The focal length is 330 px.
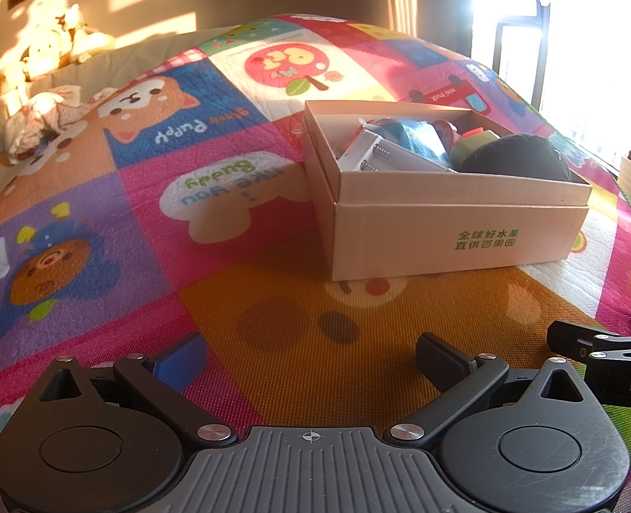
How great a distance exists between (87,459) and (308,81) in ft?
1.584

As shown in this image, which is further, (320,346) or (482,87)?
(482,87)

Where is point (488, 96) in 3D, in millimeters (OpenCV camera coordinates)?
(310, -286, 476)

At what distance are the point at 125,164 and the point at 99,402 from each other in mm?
304

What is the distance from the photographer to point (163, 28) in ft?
3.345

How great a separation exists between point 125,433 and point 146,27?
5.041 ft

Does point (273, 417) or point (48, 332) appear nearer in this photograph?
point (273, 417)

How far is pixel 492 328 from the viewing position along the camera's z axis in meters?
0.162

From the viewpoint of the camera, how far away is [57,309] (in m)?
0.163

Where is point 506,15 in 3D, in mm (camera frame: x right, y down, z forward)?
(1818, -2275, 2046)

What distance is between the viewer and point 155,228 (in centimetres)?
23.9

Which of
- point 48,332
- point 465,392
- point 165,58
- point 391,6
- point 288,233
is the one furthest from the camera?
point 165,58

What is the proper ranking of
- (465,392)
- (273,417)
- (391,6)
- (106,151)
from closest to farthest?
1. (465,392)
2. (273,417)
3. (106,151)
4. (391,6)

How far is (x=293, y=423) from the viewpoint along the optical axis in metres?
0.124

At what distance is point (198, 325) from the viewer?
16.5 cm

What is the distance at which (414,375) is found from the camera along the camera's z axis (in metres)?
0.142

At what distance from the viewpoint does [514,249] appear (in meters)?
0.191

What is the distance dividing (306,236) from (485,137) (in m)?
0.165

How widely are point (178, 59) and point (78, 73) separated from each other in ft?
2.944

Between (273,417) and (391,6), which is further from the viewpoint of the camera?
(391,6)

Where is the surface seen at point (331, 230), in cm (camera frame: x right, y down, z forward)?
(0.9, -1.4, 18.0)

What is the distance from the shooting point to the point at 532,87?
212.8cm

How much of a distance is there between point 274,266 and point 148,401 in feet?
0.458
